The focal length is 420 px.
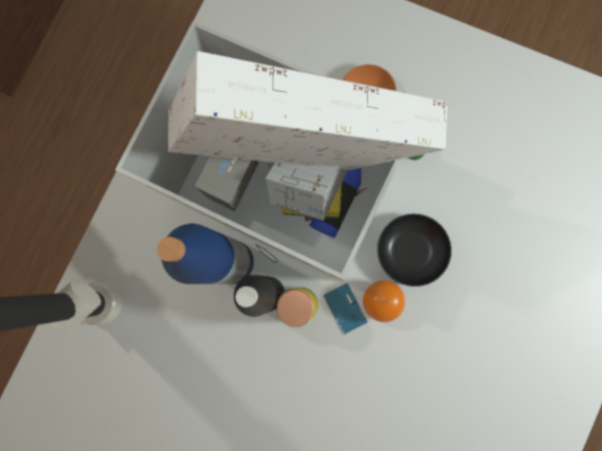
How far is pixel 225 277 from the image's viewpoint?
673mm

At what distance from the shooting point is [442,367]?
2.503 feet

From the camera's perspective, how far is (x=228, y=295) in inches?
32.22

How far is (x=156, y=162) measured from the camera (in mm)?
726

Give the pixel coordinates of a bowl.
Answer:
[414, 250]

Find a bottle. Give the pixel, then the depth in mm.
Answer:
(257, 294), 629 mm

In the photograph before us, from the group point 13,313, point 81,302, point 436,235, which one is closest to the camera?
point 13,313

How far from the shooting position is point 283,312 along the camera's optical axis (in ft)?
2.223

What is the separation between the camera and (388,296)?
0.722 metres

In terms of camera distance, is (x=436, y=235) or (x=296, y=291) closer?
(x=296, y=291)

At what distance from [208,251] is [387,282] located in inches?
13.27

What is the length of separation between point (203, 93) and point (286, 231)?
472 mm

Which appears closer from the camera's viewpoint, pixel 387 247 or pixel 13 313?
pixel 13 313

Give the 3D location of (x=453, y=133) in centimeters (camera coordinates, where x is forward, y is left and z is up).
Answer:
(82.4, -30.1, 18.2)

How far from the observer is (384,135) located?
448 millimetres

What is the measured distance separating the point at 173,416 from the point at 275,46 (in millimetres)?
770

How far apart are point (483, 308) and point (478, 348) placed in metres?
0.077

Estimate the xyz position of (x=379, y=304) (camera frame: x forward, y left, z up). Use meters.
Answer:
(0.722, -0.139, -0.139)

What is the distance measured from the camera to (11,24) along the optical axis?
1.676m

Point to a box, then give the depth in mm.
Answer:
(298, 117), 408 mm
